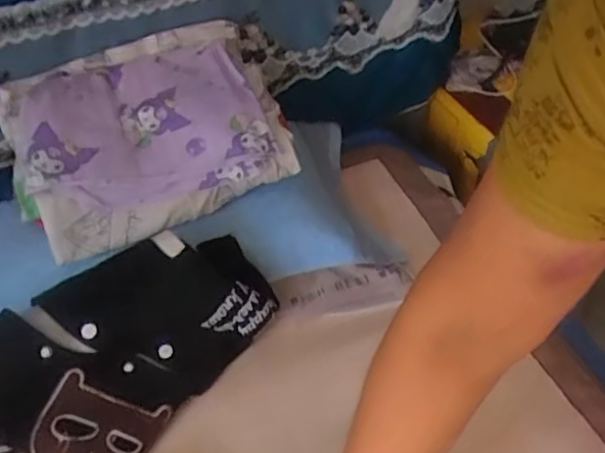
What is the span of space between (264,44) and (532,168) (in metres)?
0.68

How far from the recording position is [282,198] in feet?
2.72

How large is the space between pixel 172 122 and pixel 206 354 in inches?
11.39

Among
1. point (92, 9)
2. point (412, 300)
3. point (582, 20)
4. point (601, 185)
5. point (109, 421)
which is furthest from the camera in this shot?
point (92, 9)

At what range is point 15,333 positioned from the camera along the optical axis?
2.239ft

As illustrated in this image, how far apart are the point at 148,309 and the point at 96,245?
11.1 centimetres

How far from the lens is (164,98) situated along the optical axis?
0.80 meters

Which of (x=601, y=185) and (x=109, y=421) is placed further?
(x=109, y=421)

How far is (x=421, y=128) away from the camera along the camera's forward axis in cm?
113.6

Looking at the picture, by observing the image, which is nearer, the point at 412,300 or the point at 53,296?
the point at 412,300

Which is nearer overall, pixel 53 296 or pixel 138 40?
pixel 53 296

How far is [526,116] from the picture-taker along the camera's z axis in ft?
0.85

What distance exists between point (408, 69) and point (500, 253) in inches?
31.18

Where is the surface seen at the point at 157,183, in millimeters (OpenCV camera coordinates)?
(-174, -52, 777)

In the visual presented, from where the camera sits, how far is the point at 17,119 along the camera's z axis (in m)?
0.78

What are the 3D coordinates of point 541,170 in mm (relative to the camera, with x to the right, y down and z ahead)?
(104, -24, 261)

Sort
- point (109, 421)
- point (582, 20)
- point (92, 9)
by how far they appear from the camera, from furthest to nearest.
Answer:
point (92, 9), point (109, 421), point (582, 20)

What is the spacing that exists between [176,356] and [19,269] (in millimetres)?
218

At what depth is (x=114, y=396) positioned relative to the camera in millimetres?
719

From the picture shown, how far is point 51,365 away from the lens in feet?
2.31

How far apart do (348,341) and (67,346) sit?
0.32 metres

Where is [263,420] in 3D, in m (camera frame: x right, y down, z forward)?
(-0.044, 0.224, 0.711)

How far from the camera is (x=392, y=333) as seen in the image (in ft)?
1.27
